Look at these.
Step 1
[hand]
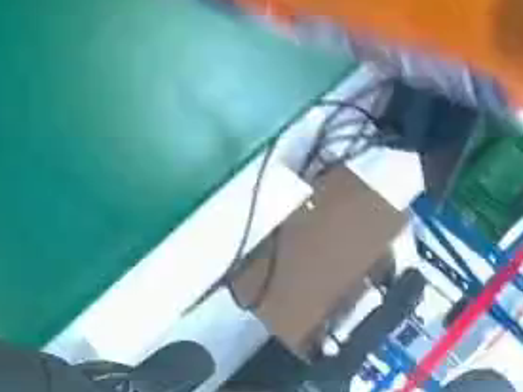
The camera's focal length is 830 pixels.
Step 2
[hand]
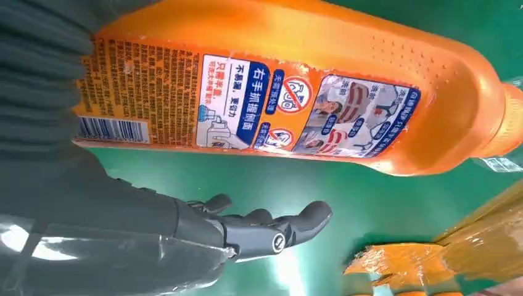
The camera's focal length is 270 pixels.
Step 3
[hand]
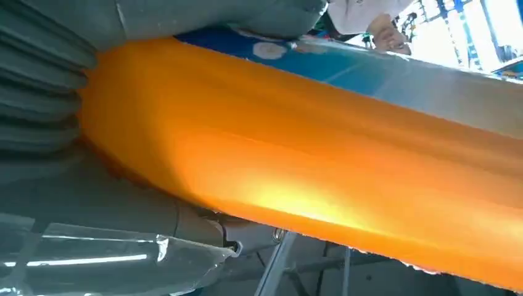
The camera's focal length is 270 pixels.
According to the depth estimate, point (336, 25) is 142 centimeters from the camera.
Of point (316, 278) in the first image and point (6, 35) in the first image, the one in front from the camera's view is point (6, 35) in the first image.
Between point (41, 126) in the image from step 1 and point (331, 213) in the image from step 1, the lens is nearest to point (41, 126) in the image from step 1.
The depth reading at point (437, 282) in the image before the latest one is 57 centimeters.
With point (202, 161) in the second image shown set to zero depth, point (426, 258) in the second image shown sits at 21 centimeters.
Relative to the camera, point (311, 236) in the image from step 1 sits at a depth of 99 centimeters.
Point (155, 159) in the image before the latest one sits 23 centimeters from the camera.
